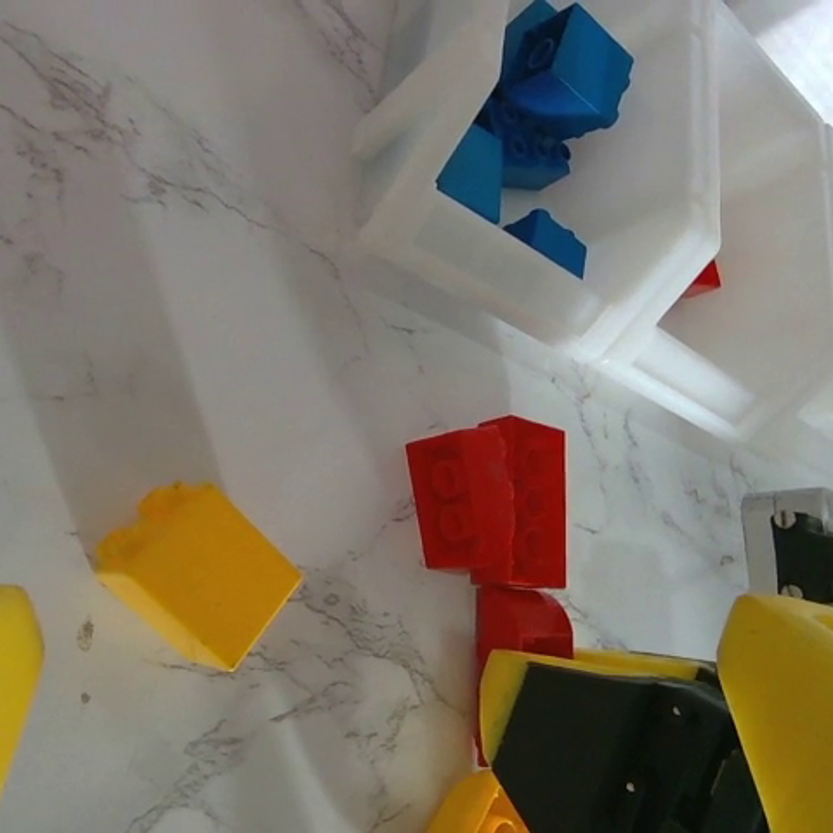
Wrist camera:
<question>For this frame, decide whether the end effector is aligned with the yellow lego at <196, 570> to within 30 mm. Yes or no?</question>
<answer>No.</answer>
<question>Give the along-axis distance from the fingertip plane to the yellow lego at <196, 570>. No need to be exact.</question>
<answer>61 mm.</answer>
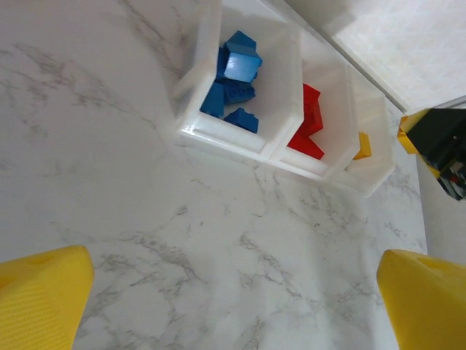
<question>Give the along-axis distance from the fingertip plane to the containers at <218, 140>. No need to be exact.</question>
<answer>216 mm.</answer>
